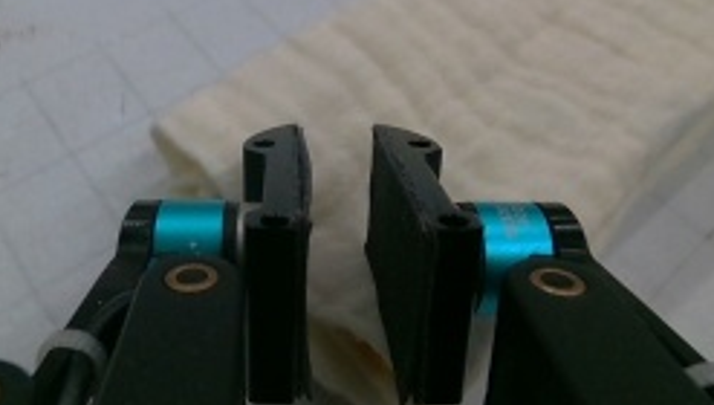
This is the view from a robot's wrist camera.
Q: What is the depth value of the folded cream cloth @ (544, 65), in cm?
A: about 13.5 centimeters
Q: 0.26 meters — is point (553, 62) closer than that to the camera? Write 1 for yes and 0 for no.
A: 1
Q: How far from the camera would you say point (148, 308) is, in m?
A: about 0.064 meters
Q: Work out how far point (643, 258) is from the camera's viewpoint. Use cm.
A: about 14.0 centimeters
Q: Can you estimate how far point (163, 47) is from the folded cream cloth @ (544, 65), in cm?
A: about 8.7 centimeters
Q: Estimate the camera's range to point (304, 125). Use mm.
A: about 118 millimeters
